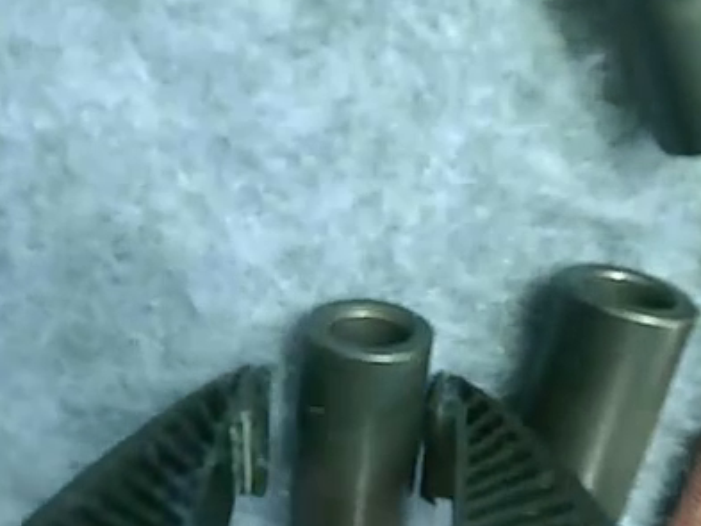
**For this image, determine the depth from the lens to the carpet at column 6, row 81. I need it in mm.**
It's about 101 mm away.

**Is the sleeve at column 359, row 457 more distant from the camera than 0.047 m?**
Yes.

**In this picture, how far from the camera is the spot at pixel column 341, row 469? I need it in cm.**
The spot at pixel column 341, row 469 sits about 10.9 cm away.

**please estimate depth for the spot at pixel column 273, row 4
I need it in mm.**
Roughly 97 mm.

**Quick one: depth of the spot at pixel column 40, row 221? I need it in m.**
Looks like 0.109 m.

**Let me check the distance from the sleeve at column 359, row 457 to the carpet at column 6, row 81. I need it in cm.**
Roughly 6.7 cm in a straight line.

